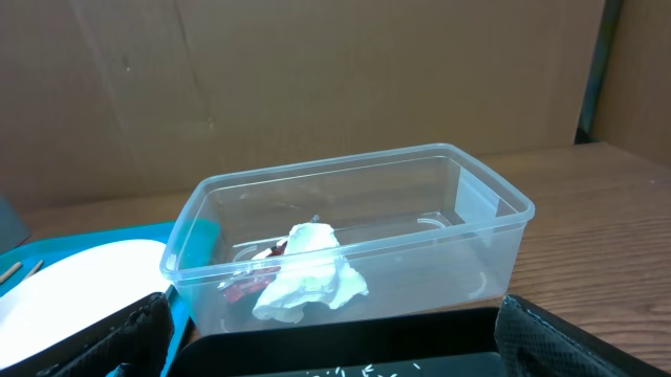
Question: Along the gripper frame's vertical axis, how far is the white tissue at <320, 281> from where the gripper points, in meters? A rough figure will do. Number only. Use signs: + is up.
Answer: -0.12

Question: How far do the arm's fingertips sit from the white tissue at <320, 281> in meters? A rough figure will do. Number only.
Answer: 0.20

